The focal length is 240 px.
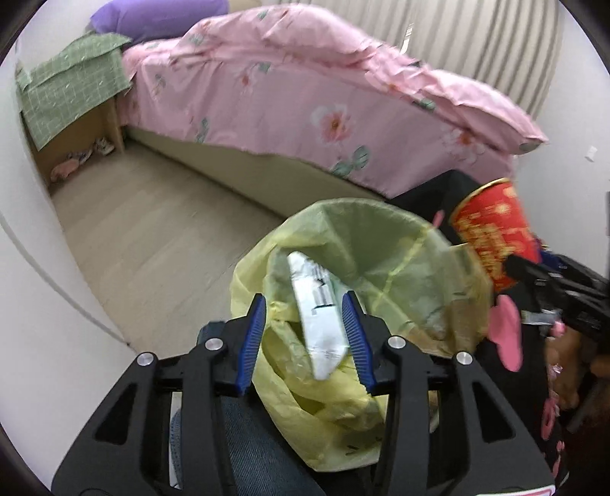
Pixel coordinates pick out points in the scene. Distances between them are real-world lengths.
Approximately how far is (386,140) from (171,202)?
854 millimetres

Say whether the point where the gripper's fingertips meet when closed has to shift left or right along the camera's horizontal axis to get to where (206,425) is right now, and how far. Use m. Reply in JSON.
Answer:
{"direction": "left", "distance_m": 0.023}

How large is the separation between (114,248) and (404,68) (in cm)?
111.8

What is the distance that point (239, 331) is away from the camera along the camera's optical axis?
3.33 inches

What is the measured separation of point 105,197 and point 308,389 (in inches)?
49.44

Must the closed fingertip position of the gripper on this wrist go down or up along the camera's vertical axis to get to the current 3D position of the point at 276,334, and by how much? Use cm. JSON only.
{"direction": "down", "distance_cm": 2.5}

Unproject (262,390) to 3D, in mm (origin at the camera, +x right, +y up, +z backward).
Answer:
(-28, -104, -141)

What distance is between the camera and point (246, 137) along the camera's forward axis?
27.14 inches

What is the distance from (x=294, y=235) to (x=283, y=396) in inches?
5.16

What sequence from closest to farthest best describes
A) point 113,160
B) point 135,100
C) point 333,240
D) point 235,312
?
point 235,312 → point 333,240 → point 135,100 → point 113,160

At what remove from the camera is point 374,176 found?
0.57 m

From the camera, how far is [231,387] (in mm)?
61

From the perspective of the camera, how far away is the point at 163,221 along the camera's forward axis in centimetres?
81.9

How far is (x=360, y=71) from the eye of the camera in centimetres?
41.9

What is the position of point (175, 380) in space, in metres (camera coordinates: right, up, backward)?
(-0.042, -0.046, -0.060)

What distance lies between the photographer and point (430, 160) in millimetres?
463

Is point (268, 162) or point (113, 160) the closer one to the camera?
point (268, 162)

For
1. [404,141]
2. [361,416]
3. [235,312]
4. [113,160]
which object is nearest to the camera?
[361,416]

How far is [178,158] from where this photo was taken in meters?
0.97

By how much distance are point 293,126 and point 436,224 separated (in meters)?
0.45

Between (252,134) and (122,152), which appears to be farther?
(122,152)

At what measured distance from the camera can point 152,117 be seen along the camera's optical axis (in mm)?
844

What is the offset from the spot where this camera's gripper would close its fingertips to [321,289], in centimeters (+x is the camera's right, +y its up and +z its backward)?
(1.4, 0.3, -2.8)

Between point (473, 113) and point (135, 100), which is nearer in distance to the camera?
point (473, 113)

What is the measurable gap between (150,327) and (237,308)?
0.61 meters

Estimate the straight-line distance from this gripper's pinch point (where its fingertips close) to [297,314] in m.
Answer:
0.03

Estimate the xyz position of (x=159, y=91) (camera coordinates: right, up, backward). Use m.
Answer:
(-0.624, 0.668, -0.721)
